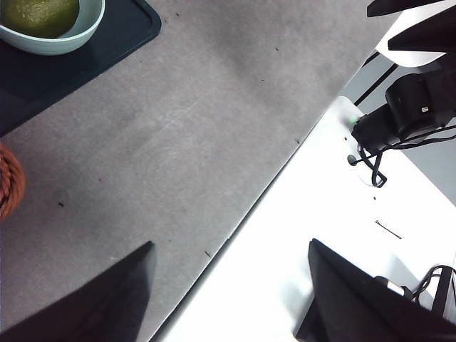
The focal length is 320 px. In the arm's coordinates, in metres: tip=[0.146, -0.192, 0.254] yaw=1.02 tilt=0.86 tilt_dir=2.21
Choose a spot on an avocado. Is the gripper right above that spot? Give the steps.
Avocado: pixel (37, 18)
Where the gripper would land: (141, 293)
Gap right in the image: about -0.141 m
Gap up in the image: about 0.261 m
Image right, in the arm's axes = (cos(yaw), sin(yaw)) = (cos(1.02), sin(1.02)) = (0.523, 0.852)
Image up, in the arm's axes = (-sin(yaw), cos(yaw)) = (-0.852, 0.523)
Move = gap right * image right + gap up * image up = -0.141 * (0.523, 0.852) + 0.261 * (-0.852, 0.523) = (-0.296, 0.016) m
Target = tip + move = (0.146, -0.192) + (-0.296, 0.016) = (-0.150, -0.176) m
Distance to move = sqrt((-0.296)^2 + 0.016^2) = 0.296 m
Lined up (within 0.02 m)? 0.296 >= 0.02, so no
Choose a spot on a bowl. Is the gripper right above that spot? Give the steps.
Bowl: pixel (67, 44)
Where the gripper would land: (141, 293)
Gap right in the image: about -0.107 m
Gap up in the image: about 0.232 m
Image right, in the arm's axes = (cos(yaw), sin(yaw)) = (cos(1.02), sin(1.02)) = (0.523, 0.852)
Image up, in the arm's axes = (-sin(yaw), cos(yaw)) = (-0.852, 0.523)
Move = gap right * image right + gap up * image up = -0.107 * (0.523, 0.852) + 0.232 * (-0.852, 0.523) = (-0.254, 0.030) m
Target = tip + move = (0.146, -0.192) + (-0.254, 0.030) = (-0.108, -0.162) m
Distance to move = sqrt((-0.254)^2 + 0.030^2) = 0.256 m
Lined up (within 0.02 m)? 0.256 >= 0.02, so no
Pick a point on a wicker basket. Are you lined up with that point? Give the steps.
Wicker basket: pixel (11, 174)
Where the gripper would land: (141, 293)
Gap right in the image: about -0.118 m
Gap up in the image: about 0.081 m
Image right, in the arm's axes = (cos(yaw), sin(yaw)) = (cos(1.02), sin(1.02)) = (0.523, 0.852)
Image up, in the arm's axes = (-sin(yaw), cos(yaw)) = (-0.852, 0.523)
Move = gap right * image right + gap up * image up = -0.118 * (0.523, 0.852) + 0.081 * (-0.852, 0.523) = (-0.131, -0.058) m
Target = tip + move = (0.146, -0.192) + (-0.131, -0.058) = (0.015, -0.250) m
Distance to move = sqrt((-0.131)^2 + (-0.058)^2) = 0.143 m
Lined up (within 0.02 m)? 0.143 >= 0.02, so no
